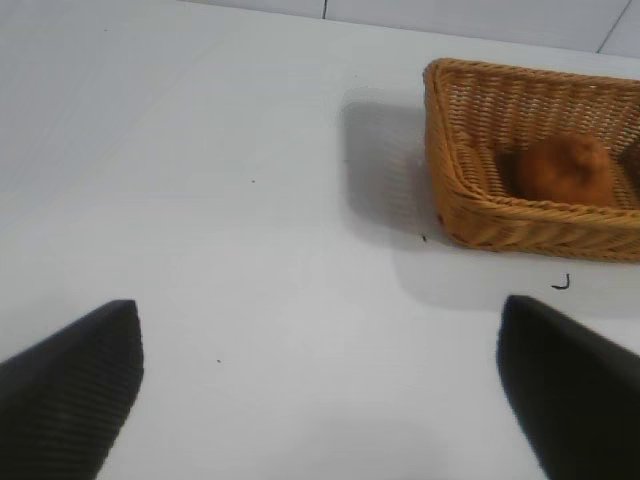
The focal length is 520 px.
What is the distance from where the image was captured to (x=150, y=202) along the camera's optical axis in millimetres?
462

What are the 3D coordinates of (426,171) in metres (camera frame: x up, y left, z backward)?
(0.057, -0.103, -0.533)

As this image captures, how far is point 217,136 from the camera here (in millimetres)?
524

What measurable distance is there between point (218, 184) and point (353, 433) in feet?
0.826

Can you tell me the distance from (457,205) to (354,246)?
101 mm

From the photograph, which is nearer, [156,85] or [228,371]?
[228,371]

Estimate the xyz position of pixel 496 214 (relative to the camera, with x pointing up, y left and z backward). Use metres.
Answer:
(0.009, -0.129, -0.393)

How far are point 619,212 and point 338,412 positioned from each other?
261mm

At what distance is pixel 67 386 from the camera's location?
0.091m

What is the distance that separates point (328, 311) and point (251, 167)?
170mm

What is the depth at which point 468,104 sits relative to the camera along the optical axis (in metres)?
0.525

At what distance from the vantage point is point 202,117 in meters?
0.537

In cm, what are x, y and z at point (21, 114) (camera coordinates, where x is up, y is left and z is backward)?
(10.9, 29.5, -50.4)

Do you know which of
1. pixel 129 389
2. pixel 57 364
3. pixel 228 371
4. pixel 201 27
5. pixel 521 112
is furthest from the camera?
pixel 201 27

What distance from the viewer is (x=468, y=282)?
17.93 inches

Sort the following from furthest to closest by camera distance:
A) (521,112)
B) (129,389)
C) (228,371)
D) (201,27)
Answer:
(201,27), (521,112), (228,371), (129,389)

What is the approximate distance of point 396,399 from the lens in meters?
0.383

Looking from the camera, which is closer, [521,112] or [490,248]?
[490,248]

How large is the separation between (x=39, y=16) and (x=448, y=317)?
1.843 feet

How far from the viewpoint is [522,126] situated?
0.543m

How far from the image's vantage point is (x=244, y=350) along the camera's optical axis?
1.279 feet

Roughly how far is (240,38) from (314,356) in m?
0.414
